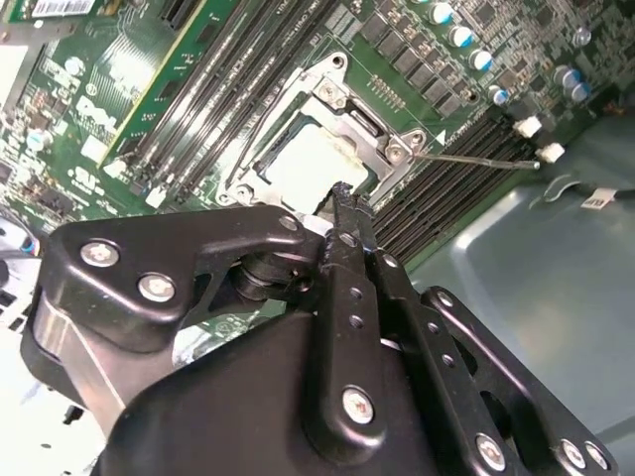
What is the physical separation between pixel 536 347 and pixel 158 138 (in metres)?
0.200

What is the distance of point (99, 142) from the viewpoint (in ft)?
0.668

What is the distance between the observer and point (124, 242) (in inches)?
2.95

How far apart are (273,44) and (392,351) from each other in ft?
0.486

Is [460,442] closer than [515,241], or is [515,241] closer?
[460,442]

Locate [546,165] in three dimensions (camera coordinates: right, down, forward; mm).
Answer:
(124, -38, 210)

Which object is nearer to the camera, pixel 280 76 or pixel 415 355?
pixel 415 355

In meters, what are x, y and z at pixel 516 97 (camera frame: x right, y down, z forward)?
(0.099, -0.068, 0.193)

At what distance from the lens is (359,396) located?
0.064 meters

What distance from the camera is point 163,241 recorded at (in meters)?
0.081

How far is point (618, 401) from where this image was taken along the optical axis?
130 mm

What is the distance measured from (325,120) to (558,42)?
0.113 metres

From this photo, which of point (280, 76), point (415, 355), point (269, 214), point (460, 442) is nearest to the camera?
point (460, 442)

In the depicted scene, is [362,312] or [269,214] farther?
[269,214]

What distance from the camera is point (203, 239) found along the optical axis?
0.088m

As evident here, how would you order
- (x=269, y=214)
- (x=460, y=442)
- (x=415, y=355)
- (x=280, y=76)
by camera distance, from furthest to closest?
(x=280, y=76) → (x=269, y=214) → (x=415, y=355) → (x=460, y=442)

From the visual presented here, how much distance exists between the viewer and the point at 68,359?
0.224ft

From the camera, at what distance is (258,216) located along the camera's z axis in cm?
10.9

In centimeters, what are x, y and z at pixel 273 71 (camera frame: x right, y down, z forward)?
(-2.0, -7.7, 18.5)

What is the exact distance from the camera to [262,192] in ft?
0.697

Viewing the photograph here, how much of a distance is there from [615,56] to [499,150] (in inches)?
2.52

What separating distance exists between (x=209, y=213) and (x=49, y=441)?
19.4cm

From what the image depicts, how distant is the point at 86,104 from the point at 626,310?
25.1cm
